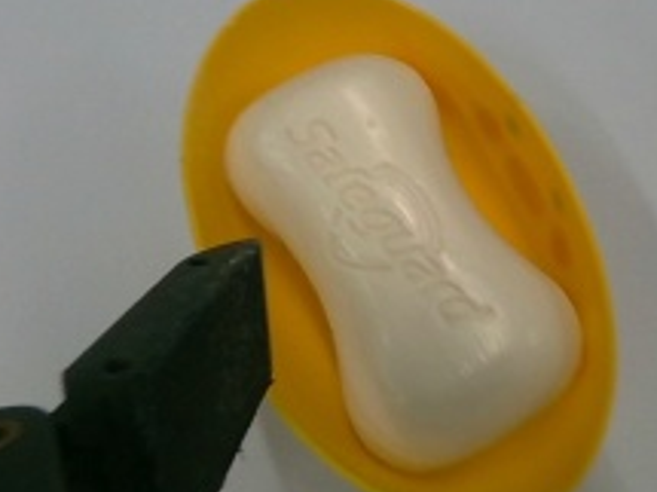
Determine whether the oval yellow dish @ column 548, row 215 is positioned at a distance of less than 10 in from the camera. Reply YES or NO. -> YES
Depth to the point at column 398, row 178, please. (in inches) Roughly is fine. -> 5 in
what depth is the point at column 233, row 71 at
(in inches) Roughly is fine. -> 6 in
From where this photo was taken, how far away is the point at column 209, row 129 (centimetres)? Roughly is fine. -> 15 cm
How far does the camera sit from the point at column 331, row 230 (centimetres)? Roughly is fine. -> 14 cm
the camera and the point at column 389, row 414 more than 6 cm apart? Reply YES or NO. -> YES
